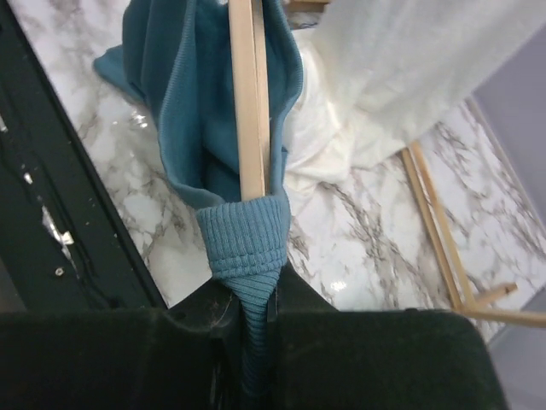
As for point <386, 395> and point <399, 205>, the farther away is point <399, 205>.
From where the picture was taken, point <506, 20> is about 430 mm away.
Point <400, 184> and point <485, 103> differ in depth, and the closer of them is point <400, 184>.
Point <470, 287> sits 602 mm from the camera.
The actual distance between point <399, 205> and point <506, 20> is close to 298 mm.
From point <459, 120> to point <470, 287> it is 334 mm.
